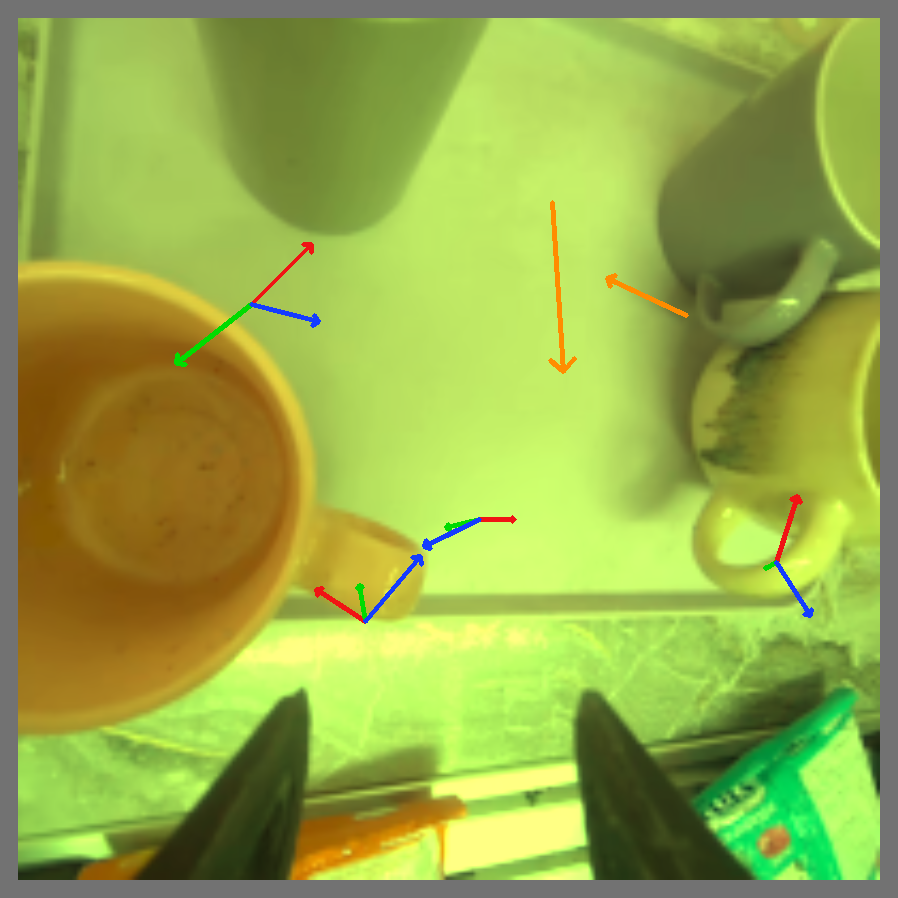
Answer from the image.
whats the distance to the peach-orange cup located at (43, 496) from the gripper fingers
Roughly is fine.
148 mm in a straight line.
